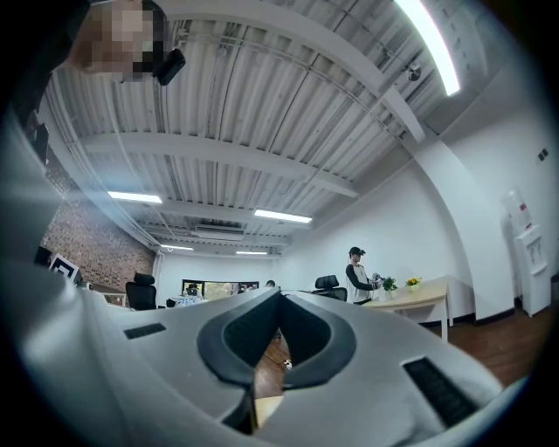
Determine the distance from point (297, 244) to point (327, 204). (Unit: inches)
about 66.6 in
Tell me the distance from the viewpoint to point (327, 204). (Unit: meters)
about 3.151 m
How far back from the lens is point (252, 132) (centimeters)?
about 147.9 cm
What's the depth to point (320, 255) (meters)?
about 3.205 m
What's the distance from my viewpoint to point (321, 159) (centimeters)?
about 196.6 cm
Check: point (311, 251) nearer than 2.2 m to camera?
no
